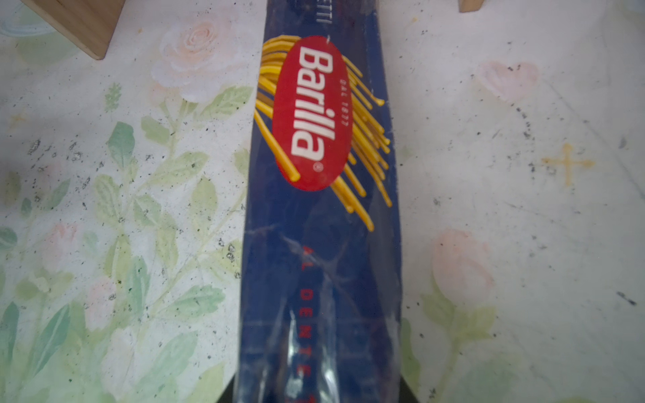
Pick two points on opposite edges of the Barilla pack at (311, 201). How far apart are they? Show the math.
Real span: about 5.4 cm
Endpoints: (247, 200), (397, 203)
Apparent span = sqrt((397 - 247)^2 + (203 - 200)^2) = 150 px
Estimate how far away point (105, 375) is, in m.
0.170
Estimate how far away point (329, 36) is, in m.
0.109
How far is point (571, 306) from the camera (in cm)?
12.3
